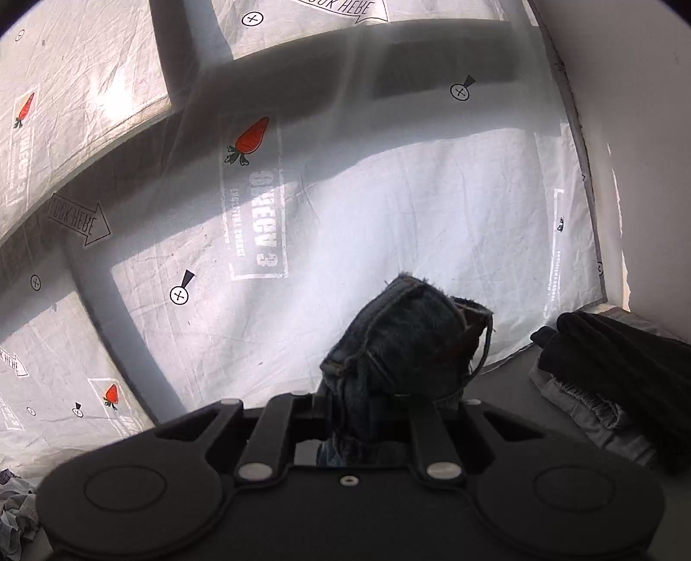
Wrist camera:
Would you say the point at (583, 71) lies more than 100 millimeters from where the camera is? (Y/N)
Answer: Y
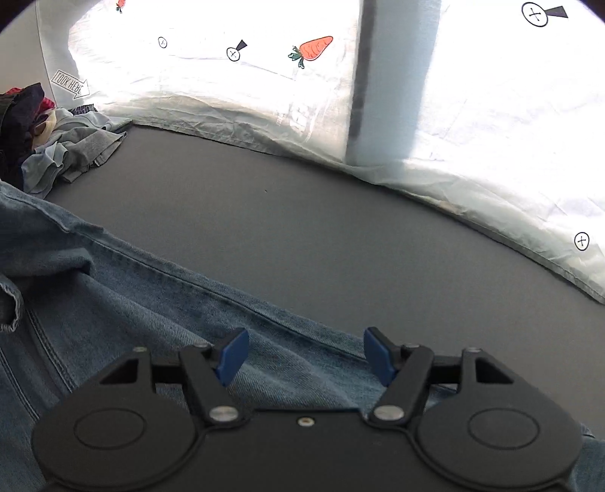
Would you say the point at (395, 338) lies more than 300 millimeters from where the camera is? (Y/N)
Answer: N
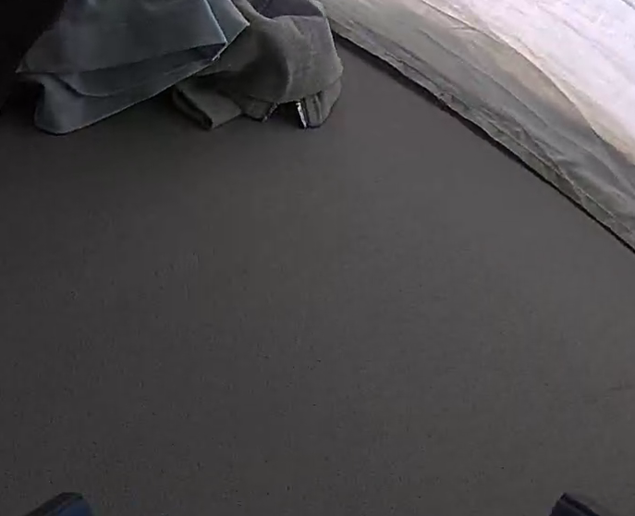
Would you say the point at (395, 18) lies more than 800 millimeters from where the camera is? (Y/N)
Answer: N
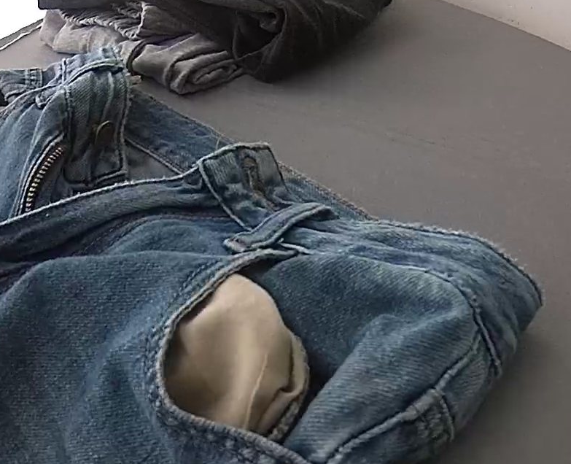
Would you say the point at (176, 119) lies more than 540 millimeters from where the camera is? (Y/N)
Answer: N
